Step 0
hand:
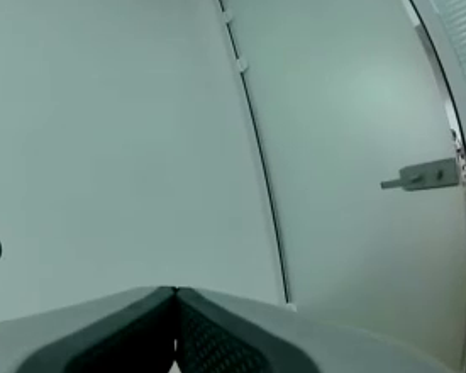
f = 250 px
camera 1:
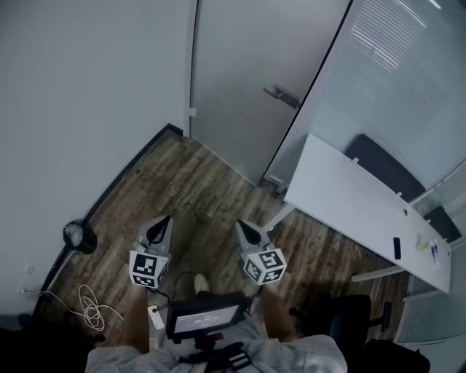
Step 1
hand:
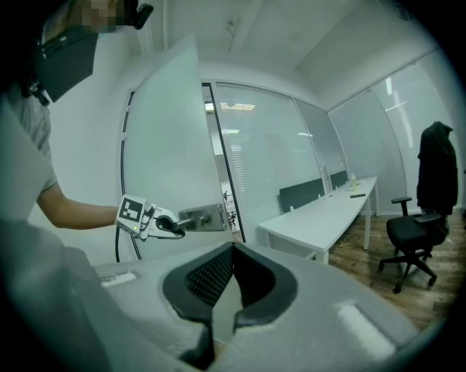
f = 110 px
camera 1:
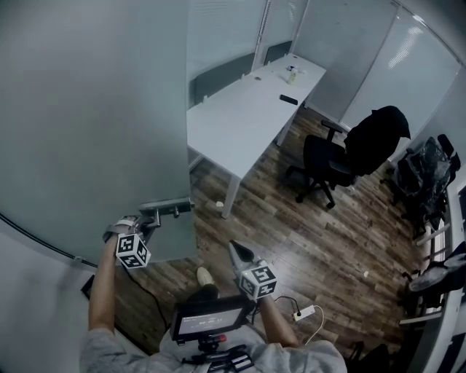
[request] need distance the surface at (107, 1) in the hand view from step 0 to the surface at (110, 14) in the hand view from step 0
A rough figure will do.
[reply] ~110 mm
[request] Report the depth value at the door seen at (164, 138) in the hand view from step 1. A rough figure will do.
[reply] ~752 mm
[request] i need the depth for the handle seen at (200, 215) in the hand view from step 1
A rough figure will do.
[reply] ~287 mm
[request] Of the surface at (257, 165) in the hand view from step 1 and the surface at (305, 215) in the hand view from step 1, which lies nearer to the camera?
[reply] the surface at (305, 215) in the hand view from step 1
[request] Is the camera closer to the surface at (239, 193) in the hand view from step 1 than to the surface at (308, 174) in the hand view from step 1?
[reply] yes
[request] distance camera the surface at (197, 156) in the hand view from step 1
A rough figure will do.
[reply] ~819 mm
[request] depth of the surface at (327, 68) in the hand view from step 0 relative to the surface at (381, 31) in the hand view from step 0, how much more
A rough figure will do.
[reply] ~198 mm
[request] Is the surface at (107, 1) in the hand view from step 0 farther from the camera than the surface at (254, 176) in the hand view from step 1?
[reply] yes
